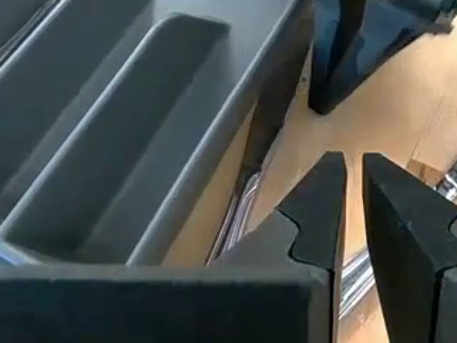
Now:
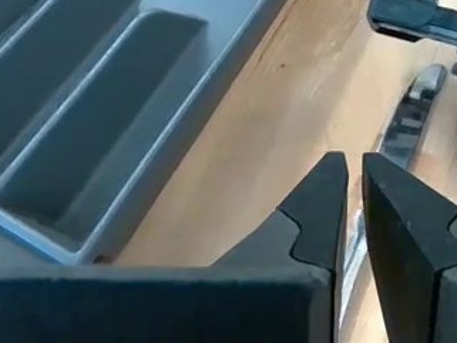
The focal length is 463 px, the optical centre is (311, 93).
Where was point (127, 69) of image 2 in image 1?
[146, 82]
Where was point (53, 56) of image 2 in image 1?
[63, 68]
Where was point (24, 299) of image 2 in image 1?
on the gripper
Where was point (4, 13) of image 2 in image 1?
[8, 20]
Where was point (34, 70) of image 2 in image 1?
[44, 84]
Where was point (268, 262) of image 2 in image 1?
on the gripper
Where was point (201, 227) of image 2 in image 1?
hidden
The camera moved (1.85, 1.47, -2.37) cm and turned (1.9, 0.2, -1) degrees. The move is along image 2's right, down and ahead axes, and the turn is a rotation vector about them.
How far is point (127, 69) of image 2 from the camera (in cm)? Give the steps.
Same point in image 1: (146, 82)
Lens distortion: small
Corrected for the turn = (146, 82) rotated by (-1.9, -0.2, 1) degrees = (144, 94)
Disparity in y = 94 - 69 = 25 px
Pixels from centre = 94 - 93 = 1 px
Depth = (focal length * move down - pixels from centre * move ahead) / disparity = (463 * 1.47 - 1 * (-2.37)) / 25 = (680.61 - (-2.37)) / 25 = 682.98 / 25 = 27.3 cm
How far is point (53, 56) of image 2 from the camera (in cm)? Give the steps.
Same point in image 1: (63, 68)
Lens distortion: small
Corrected for the turn = (63, 68) rotated by (-1.9, -0.2, 1) degrees = (62, 79)
Disparity in y = 79 - 56 = 23 px
Pixels from centre = 79 - 93 = -14 px
Depth = (focal length * move down - pixels from centre * move ahead) / disparity = (463 * 1.47 - (-14) * (-2.37)) / 23 = (680.61 - 33.18) / 23 = 647.43 / 23 = 28.1 cm
